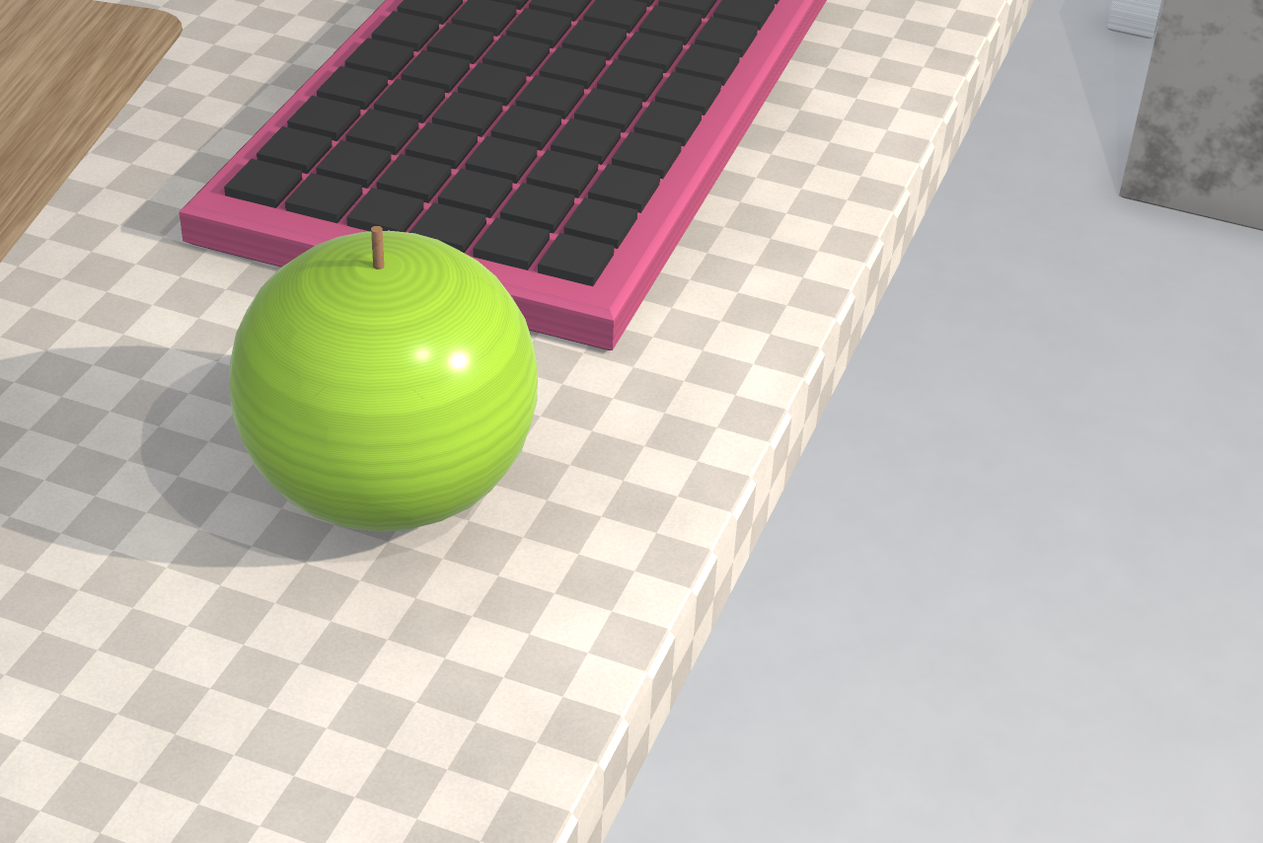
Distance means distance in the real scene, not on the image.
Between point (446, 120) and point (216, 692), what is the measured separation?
21.7 centimetres

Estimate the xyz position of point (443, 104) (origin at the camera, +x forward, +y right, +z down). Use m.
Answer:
(0.601, -0.056, -0.095)

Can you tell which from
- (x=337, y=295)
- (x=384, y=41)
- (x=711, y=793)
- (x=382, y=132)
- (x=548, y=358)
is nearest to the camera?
(x=337, y=295)

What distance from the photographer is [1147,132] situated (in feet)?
6.10

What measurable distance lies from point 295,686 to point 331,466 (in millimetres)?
49

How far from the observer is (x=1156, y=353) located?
172.9cm

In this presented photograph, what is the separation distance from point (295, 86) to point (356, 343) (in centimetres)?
22.3

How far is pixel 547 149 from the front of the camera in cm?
59.0

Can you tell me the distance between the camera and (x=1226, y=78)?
70.83 inches

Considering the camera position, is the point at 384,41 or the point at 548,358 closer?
the point at 548,358

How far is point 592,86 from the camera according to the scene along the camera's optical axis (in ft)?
2.03

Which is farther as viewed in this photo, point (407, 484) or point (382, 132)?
point (382, 132)

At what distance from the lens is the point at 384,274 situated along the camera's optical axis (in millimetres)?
450

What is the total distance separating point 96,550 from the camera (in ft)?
1.56

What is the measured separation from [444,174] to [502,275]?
0.158 feet

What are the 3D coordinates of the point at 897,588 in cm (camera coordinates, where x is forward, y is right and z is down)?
(149.6, 19.8, 12.5)

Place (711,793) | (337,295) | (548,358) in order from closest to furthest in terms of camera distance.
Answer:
(337,295) < (548,358) < (711,793)

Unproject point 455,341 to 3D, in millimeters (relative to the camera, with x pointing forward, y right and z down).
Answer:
(445, -39, -18)

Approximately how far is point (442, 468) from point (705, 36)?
0.792 feet

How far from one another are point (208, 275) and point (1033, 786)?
3.056 ft

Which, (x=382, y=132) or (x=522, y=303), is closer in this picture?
(x=522, y=303)

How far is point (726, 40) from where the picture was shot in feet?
2.09

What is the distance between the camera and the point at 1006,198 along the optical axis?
6.252 feet
